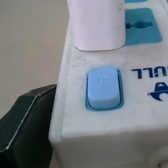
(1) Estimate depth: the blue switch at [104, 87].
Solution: 7.7 centimeters.
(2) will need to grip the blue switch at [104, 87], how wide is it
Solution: 1.1 centimeters.
